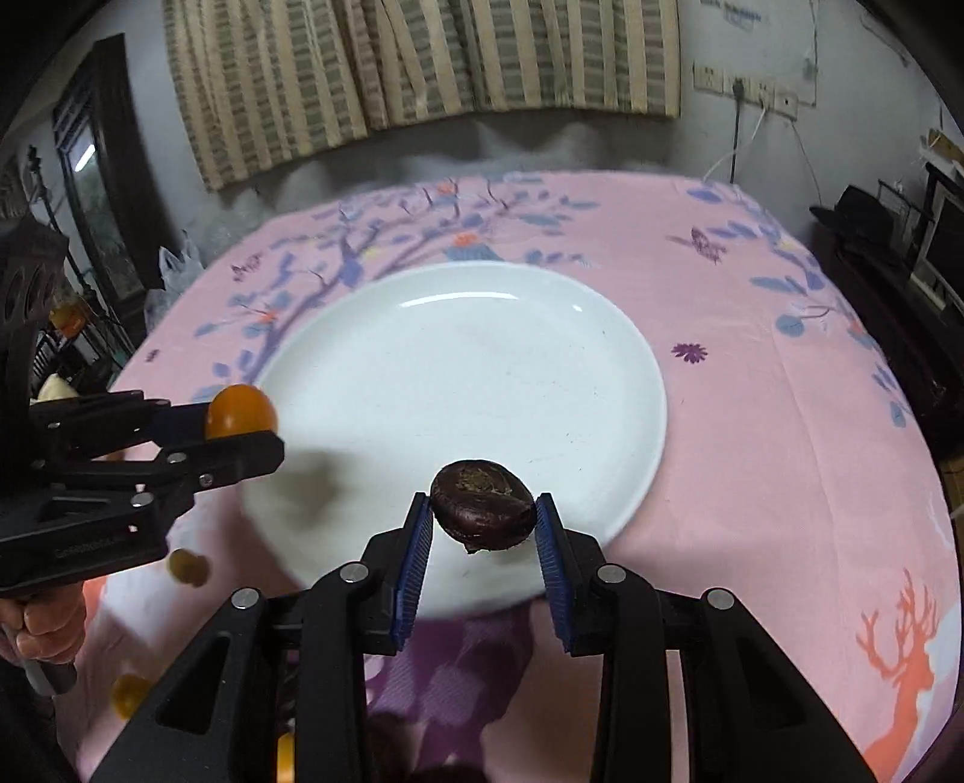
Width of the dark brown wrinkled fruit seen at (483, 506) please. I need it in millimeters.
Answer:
32 mm
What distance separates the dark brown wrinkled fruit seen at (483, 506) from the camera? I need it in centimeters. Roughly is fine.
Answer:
11 cm
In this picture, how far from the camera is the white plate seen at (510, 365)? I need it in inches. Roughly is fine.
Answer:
10 in
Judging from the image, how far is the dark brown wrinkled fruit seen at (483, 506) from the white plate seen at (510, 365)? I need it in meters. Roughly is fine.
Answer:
0.15 m
